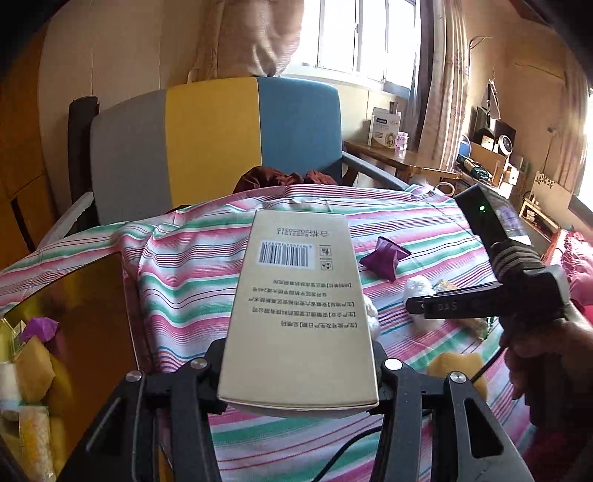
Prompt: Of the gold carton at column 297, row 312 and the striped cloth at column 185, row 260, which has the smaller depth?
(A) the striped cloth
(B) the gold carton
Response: (B) the gold carton

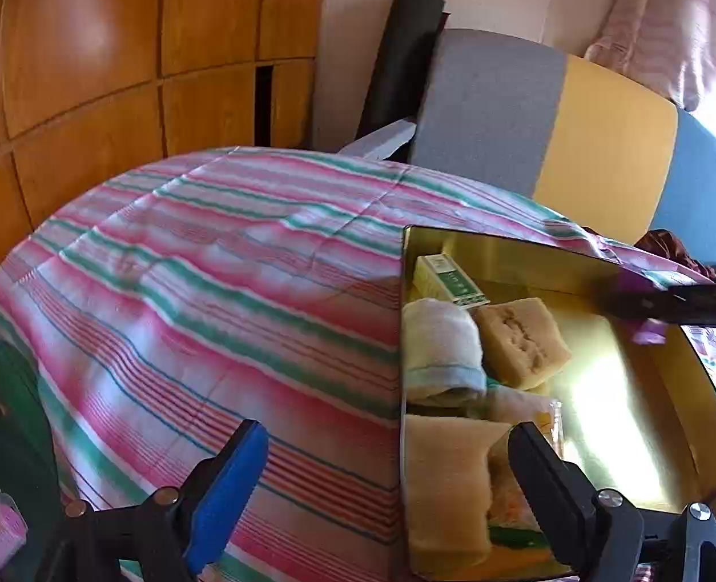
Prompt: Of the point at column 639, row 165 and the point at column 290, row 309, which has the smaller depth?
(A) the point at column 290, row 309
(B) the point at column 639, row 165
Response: (A) the point at column 290, row 309

